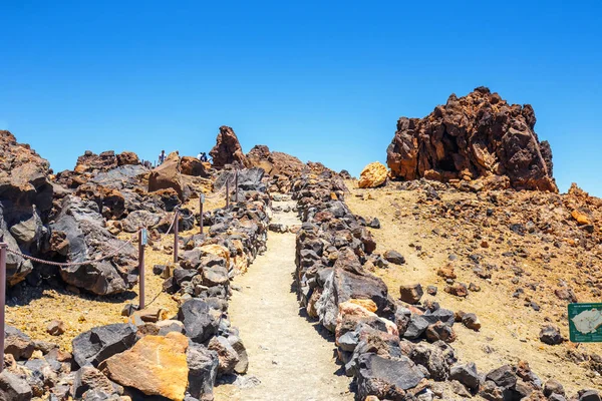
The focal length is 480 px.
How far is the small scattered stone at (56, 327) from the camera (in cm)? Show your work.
Opposite edges: (46, 329), (65, 328)
Physical size ~ 30.4 cm
Apparent size = sqrt((65 - 46)**2 + (329 - 328)**2) = 19 px
Distance from the camera = focal length * physical size / apparent size = 480 * 30.4 / 19 = 768.0 cm
